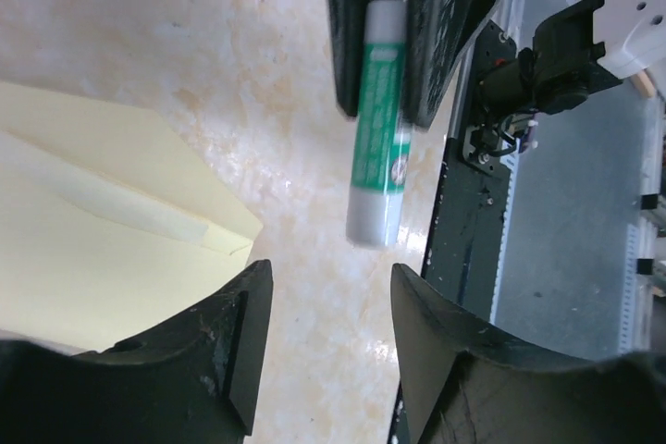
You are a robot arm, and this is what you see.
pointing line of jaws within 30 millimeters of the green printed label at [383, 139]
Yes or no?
No
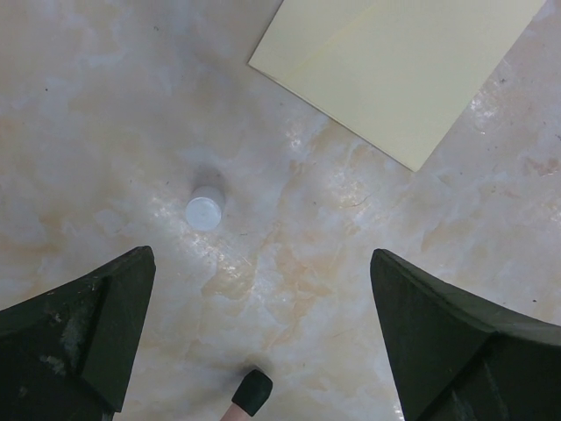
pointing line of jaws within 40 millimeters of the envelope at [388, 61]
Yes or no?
No
